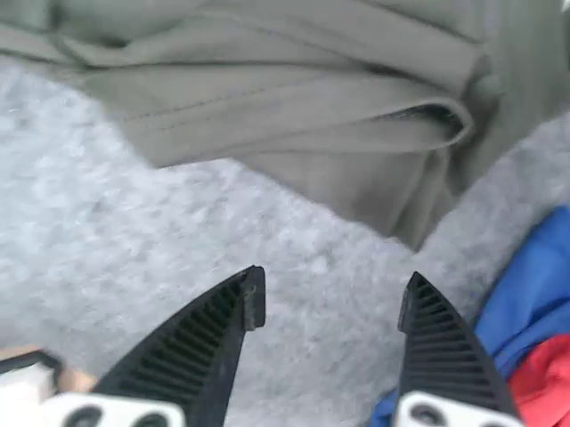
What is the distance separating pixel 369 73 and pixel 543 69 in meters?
0.071

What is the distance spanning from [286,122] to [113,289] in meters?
0.123

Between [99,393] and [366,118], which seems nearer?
[99,393]

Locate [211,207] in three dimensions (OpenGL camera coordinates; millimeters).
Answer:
(-38, 3, -186)

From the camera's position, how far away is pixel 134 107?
16.7 cm

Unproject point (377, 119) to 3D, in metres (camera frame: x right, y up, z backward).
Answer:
(0.035, 0.040, -0.168)

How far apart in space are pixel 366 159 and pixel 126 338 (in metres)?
0.158

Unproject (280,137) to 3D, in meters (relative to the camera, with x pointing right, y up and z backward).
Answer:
(-0.006, 0.033, -0.172)

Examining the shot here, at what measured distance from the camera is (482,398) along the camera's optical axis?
0.078 m

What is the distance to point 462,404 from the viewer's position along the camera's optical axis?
0.077m

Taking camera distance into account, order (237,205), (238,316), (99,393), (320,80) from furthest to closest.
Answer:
(237,205), (320,80), (238,316), (99,393)

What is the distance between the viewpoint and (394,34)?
0.157 m

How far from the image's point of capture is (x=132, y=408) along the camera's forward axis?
2.78 inches

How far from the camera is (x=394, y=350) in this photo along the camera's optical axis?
0.730 feet

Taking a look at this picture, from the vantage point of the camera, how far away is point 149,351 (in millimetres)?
89

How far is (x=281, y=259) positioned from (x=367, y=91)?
0.088 metres

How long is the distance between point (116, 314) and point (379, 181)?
0.151 meters

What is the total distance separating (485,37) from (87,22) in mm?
154

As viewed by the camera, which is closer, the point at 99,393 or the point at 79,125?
the point at 99,393

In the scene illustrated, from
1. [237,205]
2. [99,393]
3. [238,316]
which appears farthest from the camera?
[237,205]

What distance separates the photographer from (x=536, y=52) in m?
0.160

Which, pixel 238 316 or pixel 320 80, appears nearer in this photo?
pixel 238 316

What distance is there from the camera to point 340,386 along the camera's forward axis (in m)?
0.234
